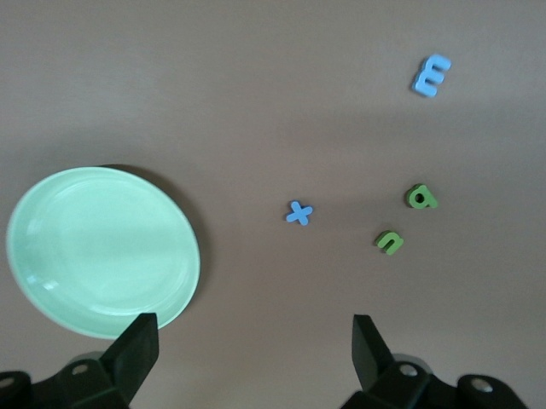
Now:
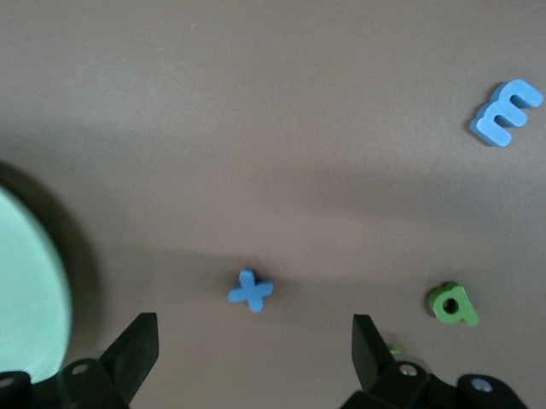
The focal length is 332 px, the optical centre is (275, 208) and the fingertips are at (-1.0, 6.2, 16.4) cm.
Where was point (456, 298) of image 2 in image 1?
[422, 193]
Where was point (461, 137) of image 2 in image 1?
[407, 94]
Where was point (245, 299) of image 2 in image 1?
[297, 218]
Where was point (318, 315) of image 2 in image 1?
[342, 220]
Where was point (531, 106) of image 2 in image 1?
[445, 69]
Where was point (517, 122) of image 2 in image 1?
[438, 80]
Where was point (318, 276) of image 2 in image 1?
[338, 196]
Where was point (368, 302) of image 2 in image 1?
[371, 206]
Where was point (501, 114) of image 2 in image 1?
[428, 77]
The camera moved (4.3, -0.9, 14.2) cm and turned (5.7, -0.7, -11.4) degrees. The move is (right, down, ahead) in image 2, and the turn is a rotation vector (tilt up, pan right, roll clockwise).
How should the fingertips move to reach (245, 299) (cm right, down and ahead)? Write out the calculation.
Same point in image 1: (297, 218)
Lens distortion: small
Corrected for the turn = (297, 218) rotated by (-5.7, 0.7, 11.4) degrees = (296, 256)
Parallax in x = 296 - 245 = 51 px
Pixels from centre = 296 - 275 = 21 px
Depth = (focal length * move right - pixels from centre * move ahead) / parallax = (332 * 4.3 - 21 * 14.2) / 51 = (1427.6 - 298.2) / 51 = 1129.4 / 51 = 22.1 cm
Right of the camera = (x - centre x) * depth / focal length = (245 - 275) * 22.1 / 332 = -2.0 cm
Down from the camera = (y - centre y) * depth / focal length = (299 - 208) * 22.1 / 332 = 6.1 cm
Offset = (right, down, depth) - fingertips = (-2.0, 6.1, 22.1) - (-1.0, 6.2, 16.4) = (-1.0, -0.1, 5.7) cm
If I closed now, would that point be between the fingertips? no
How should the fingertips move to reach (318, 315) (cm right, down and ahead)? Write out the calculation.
Same point in image 1: (342, 220)
Lens distortion: small
Corrected for the turn = (342, 220) rotated by (-5.7, 0.7, 11.4) degrees = (340, 267)
Parallax in y = 267 - 315 = -48 px
Pixels from centre = 267 - 208 = 59 px
Depth = (focal length * move down - pixels from centre * move ahead) / parallax = (332 * (-0.9) - 59 * 14.2) / (-48) = (-298.8 - 837.8) / (-48) = -1136.6 / (-48) = 23.7 cm
Right of the camera = (x - centre x) * depth / focal length = (318 - 275) * 23.7 / 332 = 3.1 cm
Down from the camera = (y - centre y) * depth / focal length = (315 - 208) * 23.7 / 332 = 7.6 cm
Offset = (right, down, depth) - fingertips = (3.1, 7.6, 23.7) - (-1.0, 6.2, 16.4) = (4.1, 1.4, 7.3) cm
If I closed now, would that point be between the fingertips? no
